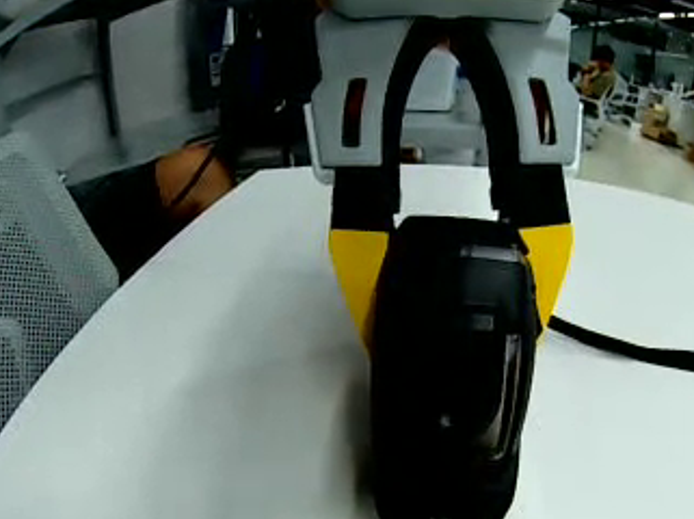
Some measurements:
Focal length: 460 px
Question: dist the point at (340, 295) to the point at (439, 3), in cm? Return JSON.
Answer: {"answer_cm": 18.0}

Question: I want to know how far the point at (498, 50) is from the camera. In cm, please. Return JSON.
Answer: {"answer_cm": 15.4}

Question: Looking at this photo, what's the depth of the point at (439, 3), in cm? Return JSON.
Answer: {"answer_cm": 14.5}

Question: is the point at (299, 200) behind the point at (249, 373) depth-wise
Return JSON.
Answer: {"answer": true}

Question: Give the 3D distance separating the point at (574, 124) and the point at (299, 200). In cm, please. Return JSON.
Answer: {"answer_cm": 31.9}

